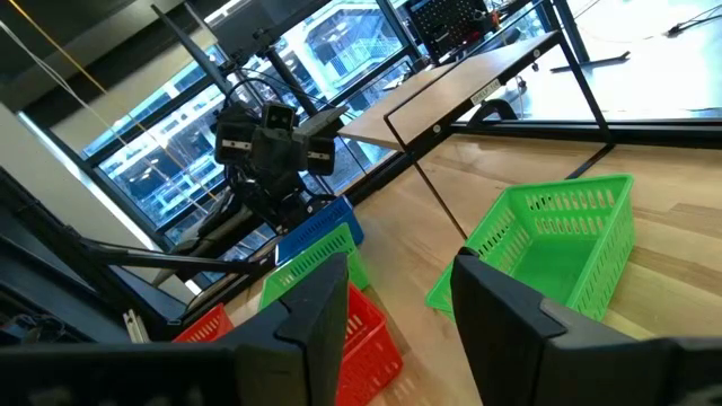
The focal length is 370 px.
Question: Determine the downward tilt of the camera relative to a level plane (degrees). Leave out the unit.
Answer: 18

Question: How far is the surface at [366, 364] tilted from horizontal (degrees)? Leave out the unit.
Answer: 82

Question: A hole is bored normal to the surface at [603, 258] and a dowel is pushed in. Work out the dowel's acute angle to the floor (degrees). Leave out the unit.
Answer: 7

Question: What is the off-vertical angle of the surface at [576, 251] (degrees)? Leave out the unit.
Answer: 88

